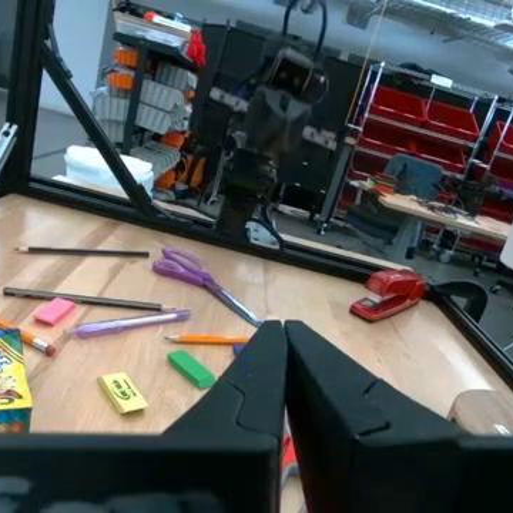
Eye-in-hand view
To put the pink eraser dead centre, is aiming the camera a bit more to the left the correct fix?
yes
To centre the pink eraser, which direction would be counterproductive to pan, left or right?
right
